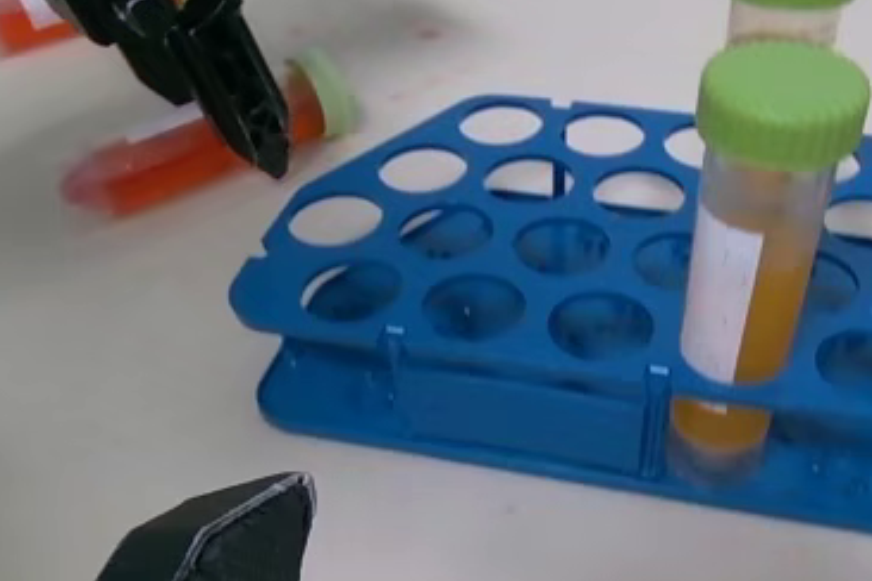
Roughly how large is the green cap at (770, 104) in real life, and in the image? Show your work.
Physical span: about 3.2 cm
Opposite edges: (699, 94), (864, 117)
Span in the image = sqrt((864 - 699)^2 + (117 - 94)^2) = 167 px
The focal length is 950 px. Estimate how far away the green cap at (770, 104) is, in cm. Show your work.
Distance = focal length * physical span / span in the image = 950 * 3.2 / 167 = 18.2 cm
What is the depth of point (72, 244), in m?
0.348
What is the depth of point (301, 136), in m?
0.387
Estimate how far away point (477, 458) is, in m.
0.269
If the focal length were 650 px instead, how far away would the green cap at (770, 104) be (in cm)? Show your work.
Distance = focal length * physical span / span in the image = 650 * 3.2 / 167 = 12.5 cm
